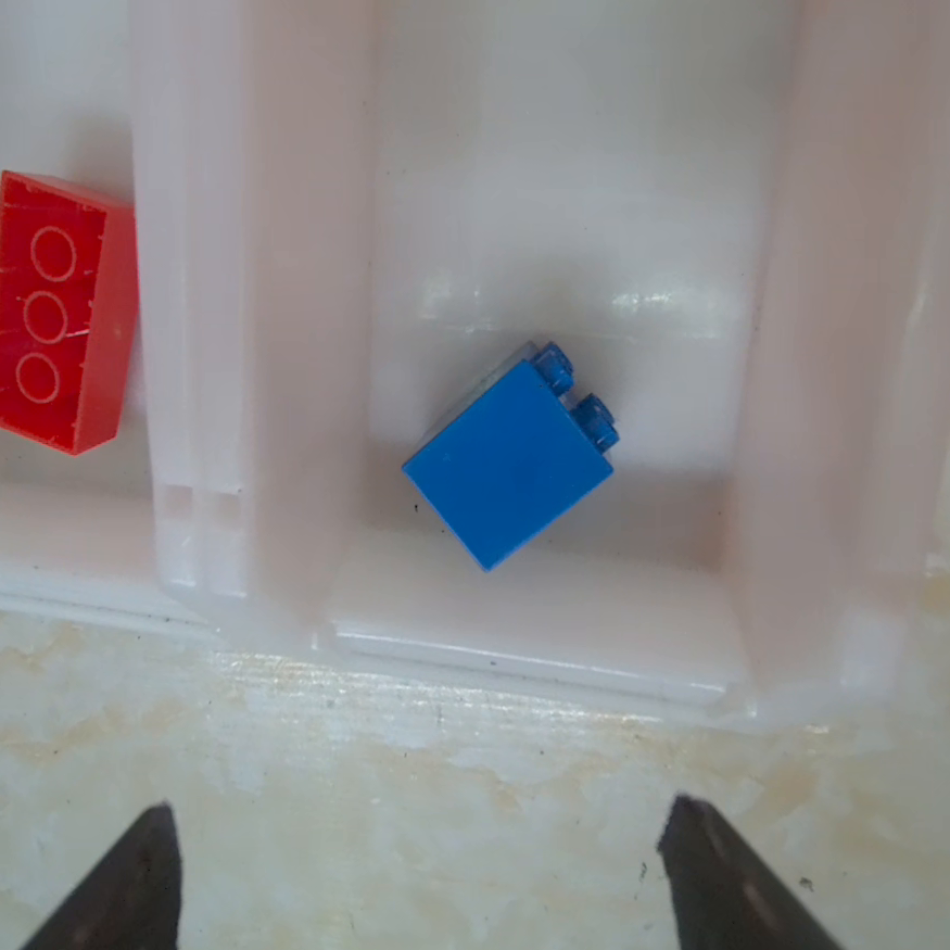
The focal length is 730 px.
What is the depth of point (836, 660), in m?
0.121
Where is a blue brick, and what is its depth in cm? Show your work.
Position in the image: (503, 467)
Edge pixels: (440, 516), (569, 409)
Size in pixels = sqrt((569 - 440)^2 + (516 - 409)^2) = 168 px
Actual size ≈ 3.8 cm
Depth = focal length * actual size / size in pixels = 730 * 3.8 / 168 = 16.5 cm
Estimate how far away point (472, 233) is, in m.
0.189
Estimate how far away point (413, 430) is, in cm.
20.4
